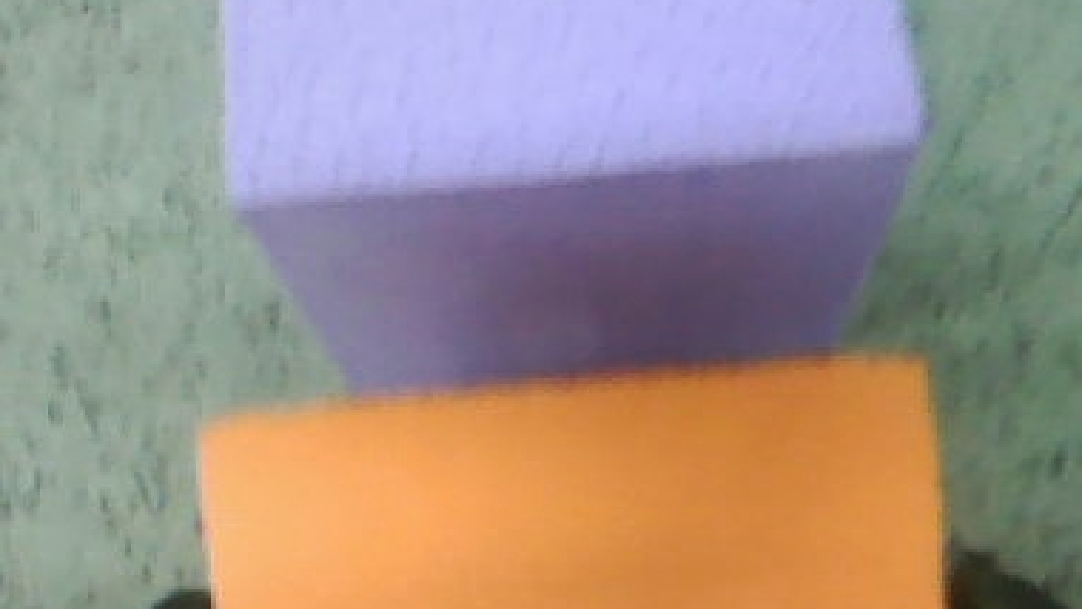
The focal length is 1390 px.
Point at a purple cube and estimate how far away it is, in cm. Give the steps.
Position in the image: (573, 81)
Endpoints: (228, 62), (909, 48)
Span in the image = sqrt((909 - 228)^2 + (62 - 48)^2) = 681 px
Physical span: about 6.0 cm
Distance from the camera = focal length * physical span / span in the image = 1390 * 6.0 / 681 = 12.2 cm
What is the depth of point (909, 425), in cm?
11.2
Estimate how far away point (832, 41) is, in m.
0.122
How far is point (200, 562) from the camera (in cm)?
17.0
